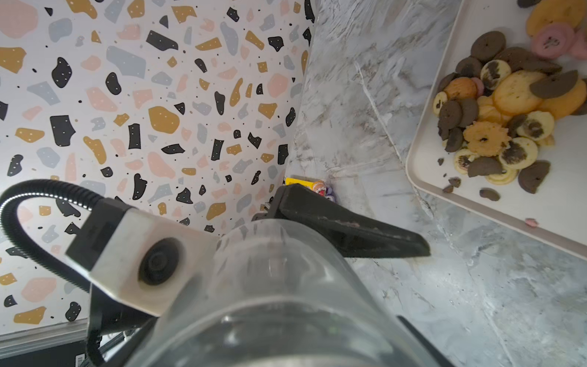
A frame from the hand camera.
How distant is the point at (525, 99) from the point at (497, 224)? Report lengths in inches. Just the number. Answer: 5.0
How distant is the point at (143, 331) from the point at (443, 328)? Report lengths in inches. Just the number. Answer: 15.0
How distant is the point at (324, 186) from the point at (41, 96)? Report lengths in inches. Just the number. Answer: 21.8
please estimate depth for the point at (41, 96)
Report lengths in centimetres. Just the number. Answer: 42.9
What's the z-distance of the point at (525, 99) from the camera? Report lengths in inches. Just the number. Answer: 10.6
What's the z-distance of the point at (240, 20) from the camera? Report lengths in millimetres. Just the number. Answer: 568
